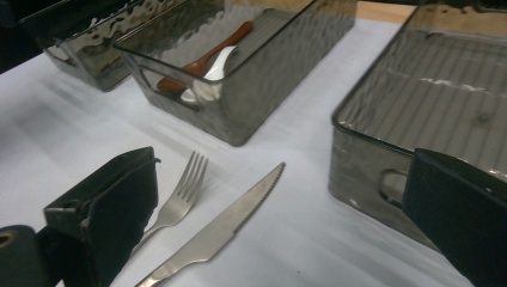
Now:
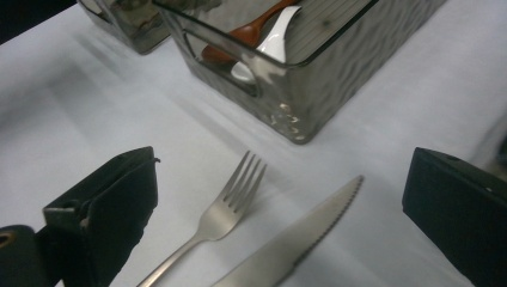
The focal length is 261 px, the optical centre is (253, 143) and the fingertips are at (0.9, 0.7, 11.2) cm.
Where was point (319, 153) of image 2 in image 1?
[252, 151]
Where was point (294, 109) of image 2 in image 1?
[226, 116]
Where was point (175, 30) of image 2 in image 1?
[133, 68]
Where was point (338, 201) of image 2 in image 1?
[267, 182]
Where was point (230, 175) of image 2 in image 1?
[181, 175]
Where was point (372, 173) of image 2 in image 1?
[292, 160]
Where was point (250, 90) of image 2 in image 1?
[195, 107]
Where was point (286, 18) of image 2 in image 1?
[225, 55]
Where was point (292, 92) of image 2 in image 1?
[221, 102]
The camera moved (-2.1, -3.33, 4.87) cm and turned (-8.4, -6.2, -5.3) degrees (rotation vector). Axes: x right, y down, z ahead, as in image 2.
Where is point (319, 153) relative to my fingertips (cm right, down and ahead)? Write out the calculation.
Match in image 1: (252, 151)
Lens distortion: small
With the camera's turn undone = (252, 151) rotated by (8.4, 6.2, 5.3) degrees = (281, 114)
Shift in y = 114 - 153 = -39 px
Pixels from centre = 114 - 143 = -29 px
Depth = (focal length * move down - pixels from centre * move ahead) / shift = (261 * (-3.33) - (-29) * 4.87) / (-39) = (-869.13 - (-141.23)) / (-39) = -727.9 / (-39) = 18.7 cm
Right of the camera = (x - centre x) * depth / focal length = (319 - 253) * 18.7 / 261 = 4.7 cm
Down from the camera = (y - centre y) * depth / focal length = (153 - 143) * 18.7 / 261 = 0.7 cm
Offset = (right, down, depth) - fingertips = (4.7, 0.7, 18.7) - (0.9, 0.7, 11.2) = (3.8, 0.0, 7.5) cm
Would the fingertips close on that exact spot? no
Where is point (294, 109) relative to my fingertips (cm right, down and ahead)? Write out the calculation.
Match in image 1: (226, 116)
Lens distortion: small
With the camera's turn undone = (226, 116) rotated by (8.4, 6.2, 5.3) degrees = (258, 76)
Shift in x = 258 - 294 = -36 px
Pixels from centre = 258 - 253 = 5 px
Depth = (focal length * move right - pixels from centre * move ahead) / shift = (261 * (-2.1) - 5 * 4.87) / (-36) = (-548.1 - 24.35) / (-36) = -572.45 / (-36) = 15.9 cm
Right of the camera = (x - centre x) * depth / focal length = (294 - 253) * 15.9 / 261 = 2.5 cm
Down from the camera = (y - centre y) * depth / focal length = (109 - 143) * 15.9 / 261 = -2.1 cm
Offset = (right, down, depth) - fingertips = (2.5, -2.1, 15.9) - (0.9, 0.7, 11.2) = (1.6, -2.8, 4.7) cm
Would the fingertips close on that exact spot? no
